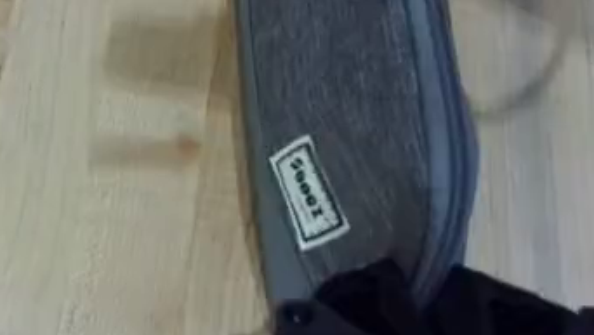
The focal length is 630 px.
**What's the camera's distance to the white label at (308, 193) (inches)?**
about 8.9 inches

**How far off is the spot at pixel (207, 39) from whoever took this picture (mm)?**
about 292 millimeters

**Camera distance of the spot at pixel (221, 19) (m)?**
about 0.298 meters

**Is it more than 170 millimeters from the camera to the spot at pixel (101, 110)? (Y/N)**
Y

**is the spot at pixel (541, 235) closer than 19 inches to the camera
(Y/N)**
Y

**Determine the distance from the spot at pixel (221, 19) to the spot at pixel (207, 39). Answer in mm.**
about 13 millimeters

